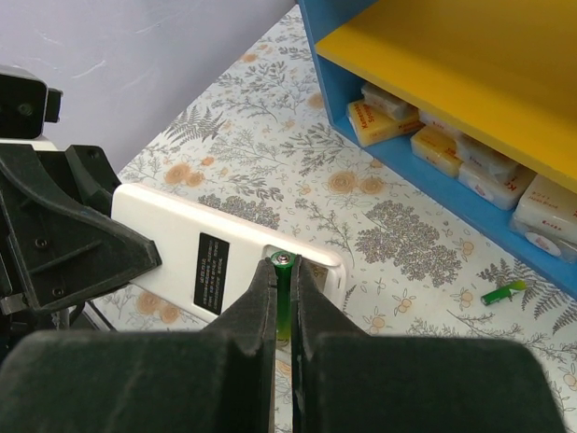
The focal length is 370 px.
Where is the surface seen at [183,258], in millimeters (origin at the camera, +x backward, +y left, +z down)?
(-174, 50, 20)

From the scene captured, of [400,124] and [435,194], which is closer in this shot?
[435,194]

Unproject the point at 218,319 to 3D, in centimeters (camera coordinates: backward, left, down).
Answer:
(-8.9, 1.7, 2.5)

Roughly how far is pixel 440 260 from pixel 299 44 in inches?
20.46

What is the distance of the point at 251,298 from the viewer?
103 millimetres

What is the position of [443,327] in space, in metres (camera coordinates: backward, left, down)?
(-0.366, -0.156, 0.112)

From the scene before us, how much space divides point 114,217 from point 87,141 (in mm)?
517

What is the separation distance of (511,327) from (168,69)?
67.5 centimetres

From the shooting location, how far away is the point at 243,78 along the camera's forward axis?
70.9 cm

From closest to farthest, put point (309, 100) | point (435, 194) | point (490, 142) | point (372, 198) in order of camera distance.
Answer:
point (490, 142) < point (435, 194) < point (372, 198) < point (309, 100)

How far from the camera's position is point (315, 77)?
647 mm

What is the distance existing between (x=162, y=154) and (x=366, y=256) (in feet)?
1.356

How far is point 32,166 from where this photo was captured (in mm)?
210

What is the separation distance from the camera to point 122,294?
19.81 inches

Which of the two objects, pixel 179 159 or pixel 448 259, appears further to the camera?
pixel 179 159

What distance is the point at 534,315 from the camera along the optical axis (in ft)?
1.140

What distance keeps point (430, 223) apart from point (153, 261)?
1.134ft

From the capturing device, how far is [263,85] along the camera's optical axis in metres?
0.678

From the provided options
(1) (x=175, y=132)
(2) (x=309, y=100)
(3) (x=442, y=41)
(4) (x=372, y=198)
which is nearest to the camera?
(3) (x=442, y=41)

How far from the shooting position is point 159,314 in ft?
1.539

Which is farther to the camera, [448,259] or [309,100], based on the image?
[309,100]

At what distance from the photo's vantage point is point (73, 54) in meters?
0.561

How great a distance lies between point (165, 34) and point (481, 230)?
0.609 metres
